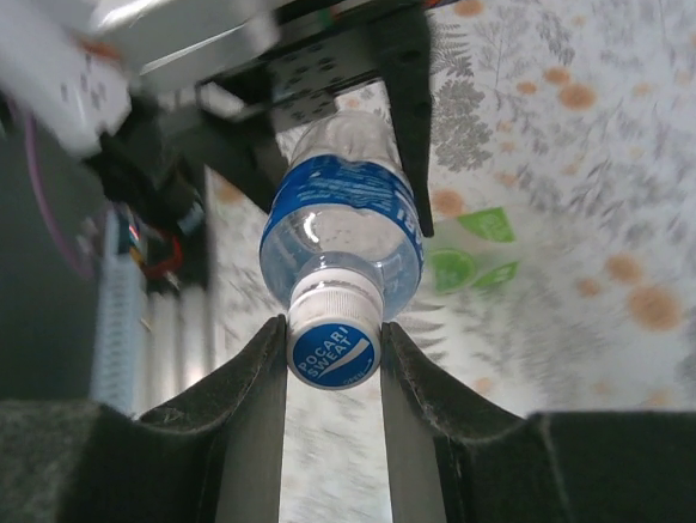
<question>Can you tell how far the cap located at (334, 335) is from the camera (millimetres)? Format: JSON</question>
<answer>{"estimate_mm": 126}</answer>
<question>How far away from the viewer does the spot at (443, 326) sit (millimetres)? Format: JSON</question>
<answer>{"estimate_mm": 423}</answer>
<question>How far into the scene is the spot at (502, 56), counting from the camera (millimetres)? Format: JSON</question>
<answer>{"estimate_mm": 587}</answer>
